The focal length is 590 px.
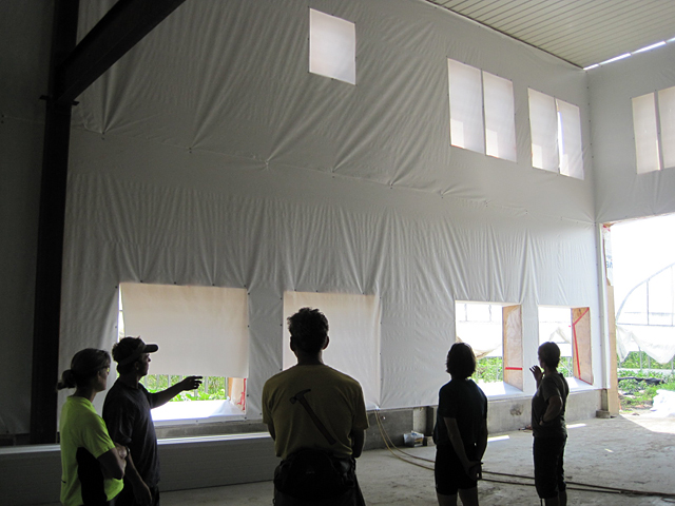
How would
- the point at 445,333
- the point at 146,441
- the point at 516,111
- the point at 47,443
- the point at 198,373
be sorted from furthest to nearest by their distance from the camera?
the point at 516,111 → the point at 445,333 → the point at 198,373 → the point at 47,443 → the point at 146,441

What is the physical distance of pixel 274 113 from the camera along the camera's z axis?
746cm

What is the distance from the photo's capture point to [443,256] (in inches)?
355

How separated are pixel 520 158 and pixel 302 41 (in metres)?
4.73

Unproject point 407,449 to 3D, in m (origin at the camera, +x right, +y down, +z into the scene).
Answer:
(0.93, 2.62, 7.87)

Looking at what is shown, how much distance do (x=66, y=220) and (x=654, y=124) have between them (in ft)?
33.6

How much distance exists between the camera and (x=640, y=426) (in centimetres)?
990

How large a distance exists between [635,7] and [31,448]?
10.5 m

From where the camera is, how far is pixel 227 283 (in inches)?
271

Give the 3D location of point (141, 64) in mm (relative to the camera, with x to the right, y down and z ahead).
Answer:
(-2155, -2074, 6520)

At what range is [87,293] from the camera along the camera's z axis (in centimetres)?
598

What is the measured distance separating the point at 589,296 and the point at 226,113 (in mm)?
7956

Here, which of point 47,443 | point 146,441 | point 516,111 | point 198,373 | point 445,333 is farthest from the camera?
point 516,111

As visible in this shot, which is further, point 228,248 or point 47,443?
point 228,248

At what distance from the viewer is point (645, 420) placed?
10.6m

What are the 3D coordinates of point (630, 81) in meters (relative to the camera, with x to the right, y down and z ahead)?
(5.63, -3.30, 11.39)

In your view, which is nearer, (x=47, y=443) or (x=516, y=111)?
(x=47, y=443)

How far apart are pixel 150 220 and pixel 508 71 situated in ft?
23.4

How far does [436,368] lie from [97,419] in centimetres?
683

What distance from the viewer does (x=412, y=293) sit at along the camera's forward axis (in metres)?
8.57

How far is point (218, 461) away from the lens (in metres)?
5.80

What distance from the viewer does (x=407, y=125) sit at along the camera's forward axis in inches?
346
